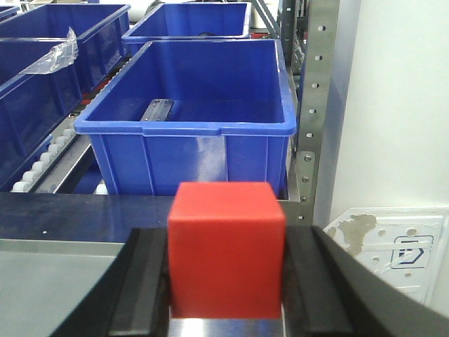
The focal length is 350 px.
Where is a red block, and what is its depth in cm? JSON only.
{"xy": [226, 226], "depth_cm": 9.2}
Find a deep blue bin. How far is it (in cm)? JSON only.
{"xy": [172, 21], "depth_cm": 128.8}
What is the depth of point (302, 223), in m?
0.739
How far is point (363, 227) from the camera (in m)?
0.815
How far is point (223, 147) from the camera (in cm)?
53.7
